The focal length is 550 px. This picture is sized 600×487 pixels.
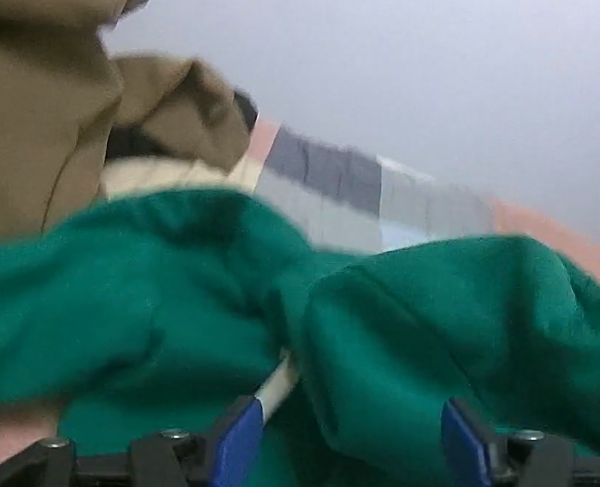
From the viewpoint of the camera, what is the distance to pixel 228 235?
0.442m

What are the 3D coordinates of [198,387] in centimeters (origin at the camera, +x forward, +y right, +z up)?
(33.2, -6.4, -8.9)

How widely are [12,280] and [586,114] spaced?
1.795 metres

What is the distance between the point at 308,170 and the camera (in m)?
0.738

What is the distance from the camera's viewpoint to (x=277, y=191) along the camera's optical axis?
0.670 meters

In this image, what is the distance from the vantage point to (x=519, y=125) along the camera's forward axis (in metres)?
1.697

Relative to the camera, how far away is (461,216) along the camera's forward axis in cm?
73.6

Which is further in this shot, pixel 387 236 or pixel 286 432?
pixel 387 236

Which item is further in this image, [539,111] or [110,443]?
[539,111]

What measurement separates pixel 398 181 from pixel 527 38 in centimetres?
110.9

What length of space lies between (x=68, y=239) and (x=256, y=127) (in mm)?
458

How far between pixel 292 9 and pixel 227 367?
150.7 cm

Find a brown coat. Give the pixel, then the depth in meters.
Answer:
(15, 112), 0.447 meters

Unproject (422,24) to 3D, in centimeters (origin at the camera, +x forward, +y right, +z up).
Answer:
(158.6, 36.4, 68.2)

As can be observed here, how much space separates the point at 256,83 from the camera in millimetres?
1744

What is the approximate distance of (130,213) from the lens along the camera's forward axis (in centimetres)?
43.9

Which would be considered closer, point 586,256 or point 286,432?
point 286,432

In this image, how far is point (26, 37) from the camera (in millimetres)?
475
